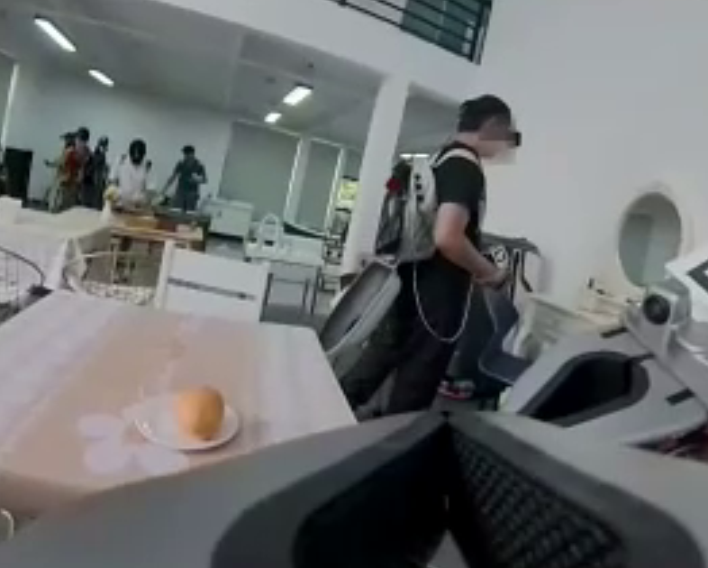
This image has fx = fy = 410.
**Need depth of the point at (479, 17) from the camera.**
3.72 meters

**Please tell me the depth of the point at (582, 63) as seen from the camera.**
2.48 meters

**Work out how much farther the point at (98, 109) lies from the camera than the point at (609, 198) does.**
3.46 meters

**Could you check which is nearer to the camera, the point at (495, 185) or the point at (547, 412)?**
the point at (547, 412)

**In this picture, how far from the camera is the point at (131, 177)?**
4.01 meters

